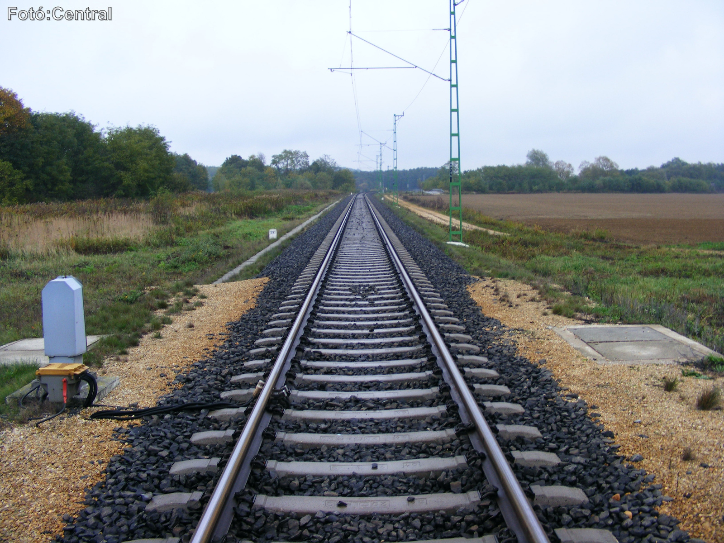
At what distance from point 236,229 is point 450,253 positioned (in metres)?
10.1

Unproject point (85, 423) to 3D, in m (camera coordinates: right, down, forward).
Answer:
(-2.23, 1.22, 3.99)

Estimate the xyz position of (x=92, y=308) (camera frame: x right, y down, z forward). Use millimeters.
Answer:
(-4267, 583, 7828)

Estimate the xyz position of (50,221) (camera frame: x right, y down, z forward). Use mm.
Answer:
(-9310, -1481, 14797)

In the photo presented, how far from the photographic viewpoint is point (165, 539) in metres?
2.55

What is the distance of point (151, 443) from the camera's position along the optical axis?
3.58 m

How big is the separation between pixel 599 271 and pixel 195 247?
1116cm

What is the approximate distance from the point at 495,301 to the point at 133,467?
6.29 metres

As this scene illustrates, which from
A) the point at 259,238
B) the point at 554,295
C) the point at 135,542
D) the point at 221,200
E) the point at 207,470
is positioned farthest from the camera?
the point at 221,200

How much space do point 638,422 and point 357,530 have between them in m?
2.53

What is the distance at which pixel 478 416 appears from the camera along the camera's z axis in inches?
137

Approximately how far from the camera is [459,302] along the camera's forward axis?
7.82m

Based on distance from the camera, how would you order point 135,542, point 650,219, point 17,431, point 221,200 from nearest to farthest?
1. point 135,542
2. point 17,431
3. point 221,200
4. point 650,219

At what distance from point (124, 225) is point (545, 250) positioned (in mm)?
14356

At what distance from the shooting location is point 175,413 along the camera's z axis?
4.06 metres

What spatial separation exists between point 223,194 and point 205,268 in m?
32.4

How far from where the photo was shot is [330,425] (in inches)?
146

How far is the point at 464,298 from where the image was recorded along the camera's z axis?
8.09 metres

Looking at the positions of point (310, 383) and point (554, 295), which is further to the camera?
point (554, 295)

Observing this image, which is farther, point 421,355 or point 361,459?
point 421,355

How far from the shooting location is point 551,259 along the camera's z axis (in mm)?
15430

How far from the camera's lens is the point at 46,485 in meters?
3.15

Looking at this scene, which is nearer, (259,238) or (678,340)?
(678,340)
